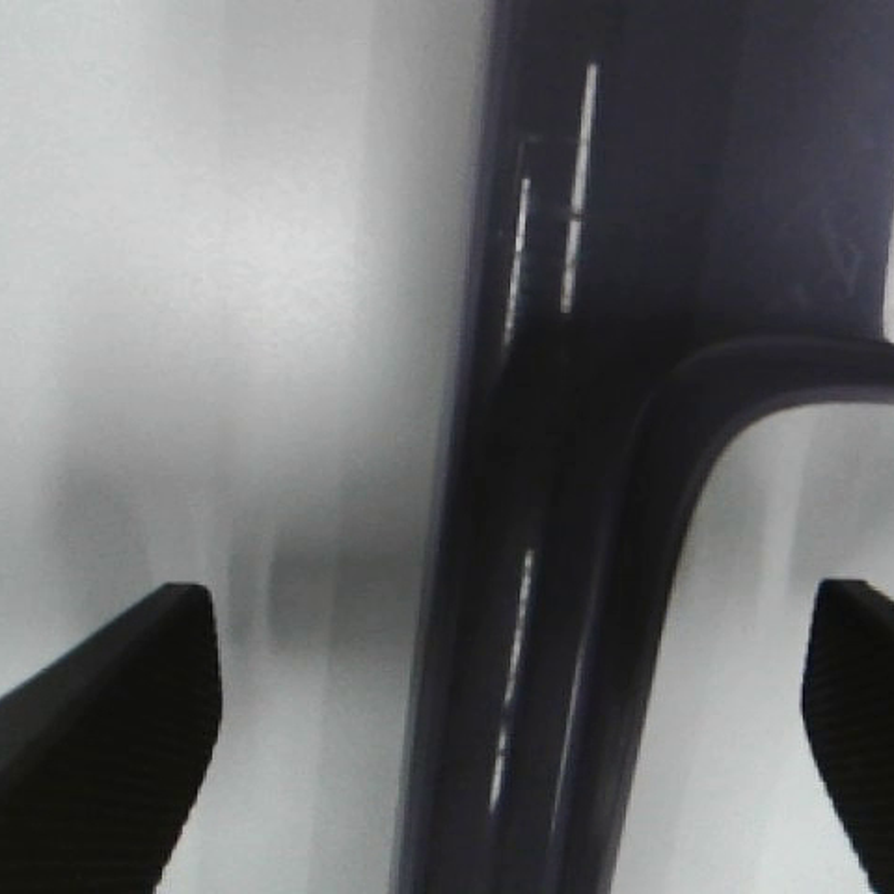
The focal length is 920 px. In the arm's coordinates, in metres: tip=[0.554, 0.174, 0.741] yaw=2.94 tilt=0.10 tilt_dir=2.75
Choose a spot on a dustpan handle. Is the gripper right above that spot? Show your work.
Dustpan handle: pixel (537, 559)
Spot straight below the gripper: (490, 523)
Error right in the image: about 0.007 m
Error up in the image: about -0.007 m
Image right, in the arm's axes = (cos(yaw), sin(yaw)) = (cos(2.94), sin(2.94)) = (-0.980, 0.200)
Image up, in the arm's axes = (-sin(yaw), cos(yaw)) = (-0.200, -0.980)
Move = error right * image right + error up * image up = 0.007 * (-0.980, 0.200) + (-0.007) * (-0.200, -0.980) = (-0.005, 0.008) m
New position = tip + move = (0.554, 0.174) + (-0.005, 0.008) = (0.549, 0.182) m
Length of the move = sqrt((-0.005)^2 + 0.008^2) = 0.009 m
Lined up (within 0.02 m)? 0.009 < 0.02, so yes
